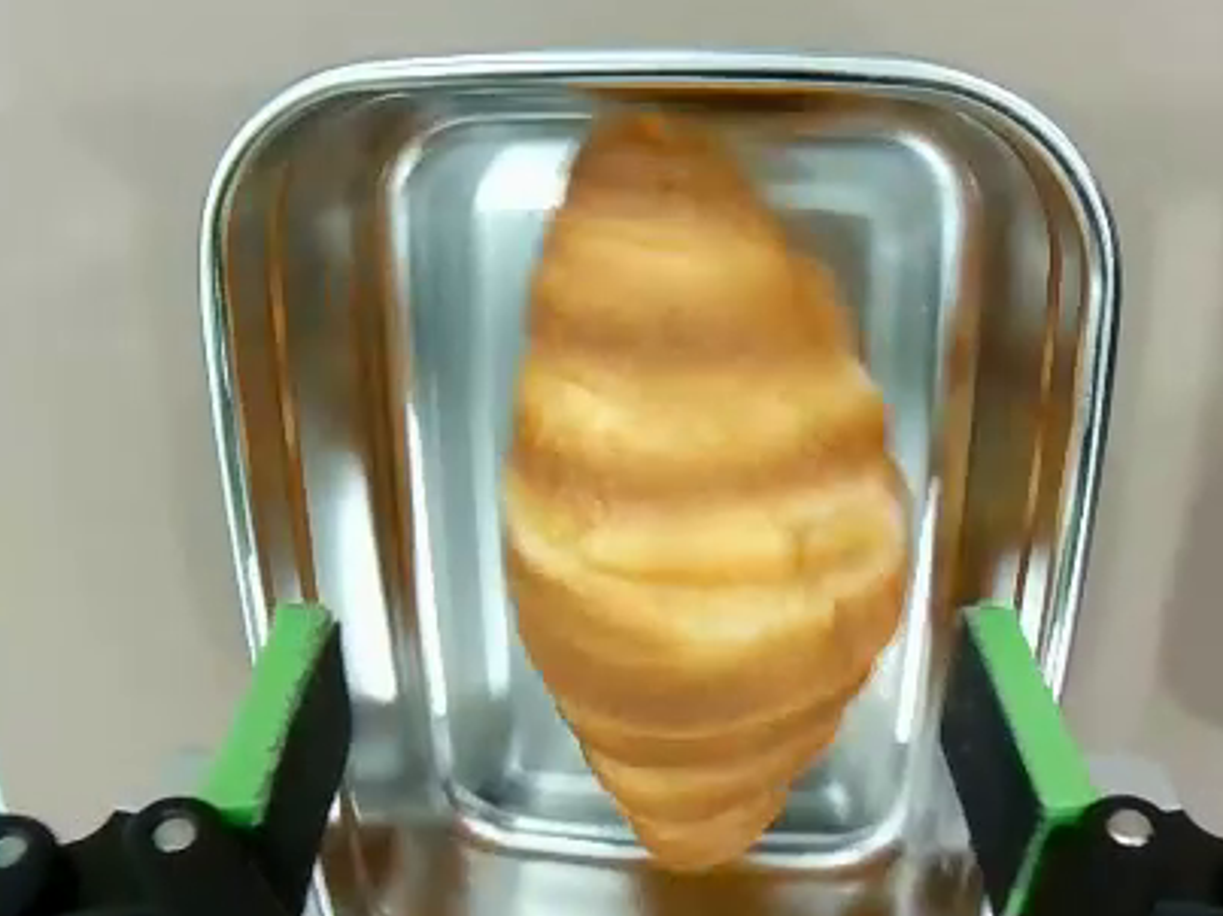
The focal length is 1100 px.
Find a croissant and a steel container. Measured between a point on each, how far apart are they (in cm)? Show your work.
Croissant: at (702, 492), depth ≈ 15.1 cm
Steel container: at (250, 277), depth ≈ 15.3 cm
Difference across the image ≈ 7.2 cm
Depth difference = 15.3 − 15.1 = 0.2 cm
Total distance = √(difference across the image² + depth difference²) = √(7.2² + 0.2²) = 7.2 cm
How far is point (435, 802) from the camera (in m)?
0.226
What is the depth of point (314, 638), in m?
0.122
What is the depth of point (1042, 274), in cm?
15.7
